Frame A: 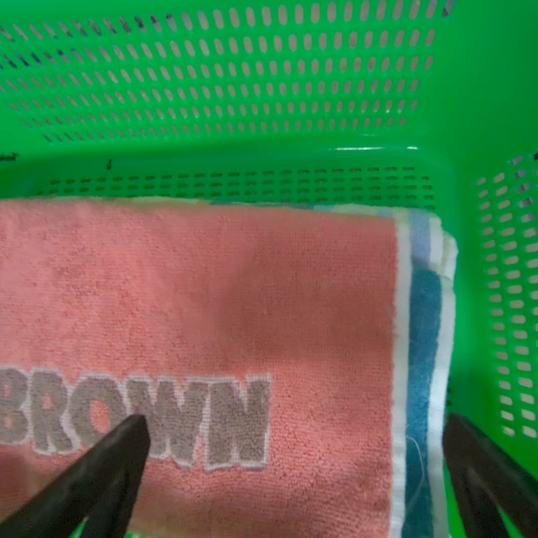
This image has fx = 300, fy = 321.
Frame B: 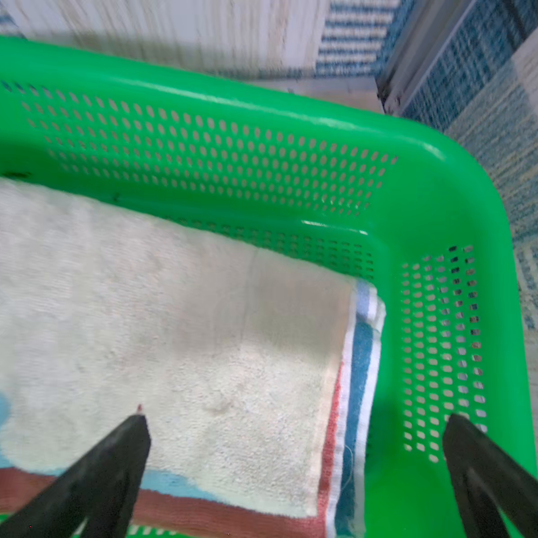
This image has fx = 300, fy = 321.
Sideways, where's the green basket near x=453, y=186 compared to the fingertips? About 10.6 cm right.
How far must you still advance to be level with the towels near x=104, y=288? Around 8.1 cm to go.
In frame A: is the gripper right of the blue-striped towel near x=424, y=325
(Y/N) N
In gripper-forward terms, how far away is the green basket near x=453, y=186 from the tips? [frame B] 13.7 cm or so.
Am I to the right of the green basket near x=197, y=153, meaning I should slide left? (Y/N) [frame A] Y
